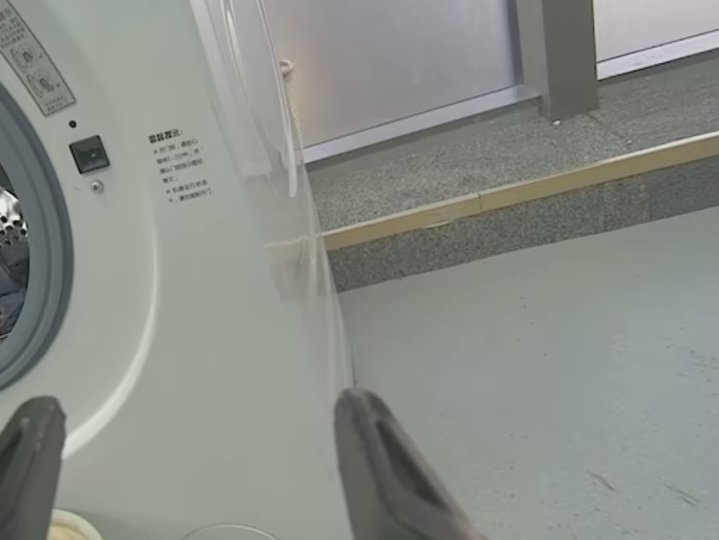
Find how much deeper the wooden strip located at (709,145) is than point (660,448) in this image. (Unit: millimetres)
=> Estimated 385 millimeters.
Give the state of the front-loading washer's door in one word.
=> Open
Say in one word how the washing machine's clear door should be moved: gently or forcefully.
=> Gently
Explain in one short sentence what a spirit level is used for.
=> A spirit level is used to check whether a surface is perfectly horizontal or vertical.
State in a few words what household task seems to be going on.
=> Doing the laundry
